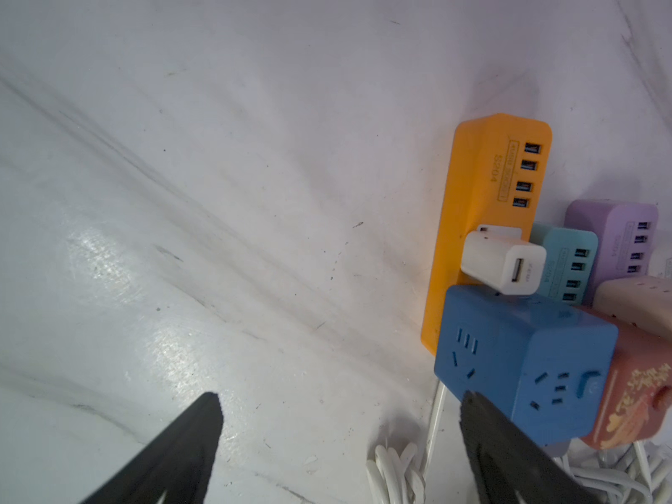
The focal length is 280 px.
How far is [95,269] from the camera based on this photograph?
16.8 centimetres

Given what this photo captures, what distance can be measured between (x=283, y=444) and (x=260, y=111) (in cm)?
21.7

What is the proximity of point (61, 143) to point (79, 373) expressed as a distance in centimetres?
12.5

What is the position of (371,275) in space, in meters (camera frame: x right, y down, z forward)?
(0.025, 0.015, 0.198)

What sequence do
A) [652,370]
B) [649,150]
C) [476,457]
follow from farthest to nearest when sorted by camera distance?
[649,150] > [652,370] > [476,457]

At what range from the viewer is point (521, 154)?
0.163 m

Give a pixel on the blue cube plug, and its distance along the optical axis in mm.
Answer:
(524,361), 122 mm

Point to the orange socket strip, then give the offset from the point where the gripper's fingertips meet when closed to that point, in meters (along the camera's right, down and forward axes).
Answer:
[471, 196], offset (0.078, -0.081, 0.071)

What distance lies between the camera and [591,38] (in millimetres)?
191

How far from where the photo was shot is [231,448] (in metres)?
0.207

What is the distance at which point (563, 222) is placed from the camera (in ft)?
0.716

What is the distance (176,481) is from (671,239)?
0.341 m

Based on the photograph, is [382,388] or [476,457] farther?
[382,388]

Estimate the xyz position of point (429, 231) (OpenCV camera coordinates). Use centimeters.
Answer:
(6.7, -1.4, 20.0)

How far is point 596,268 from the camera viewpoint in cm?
19.5

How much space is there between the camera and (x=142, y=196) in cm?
16.4

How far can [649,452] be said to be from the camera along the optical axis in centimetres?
30.1

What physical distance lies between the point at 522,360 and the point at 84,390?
247mm
